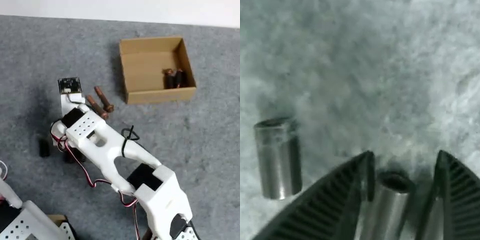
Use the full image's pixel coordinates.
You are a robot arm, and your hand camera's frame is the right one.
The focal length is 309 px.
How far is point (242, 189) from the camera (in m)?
0.16
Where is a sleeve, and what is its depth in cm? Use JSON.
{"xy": [386, 216], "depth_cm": 13.2}
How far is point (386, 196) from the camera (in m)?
0.13
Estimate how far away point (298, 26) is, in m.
0.14
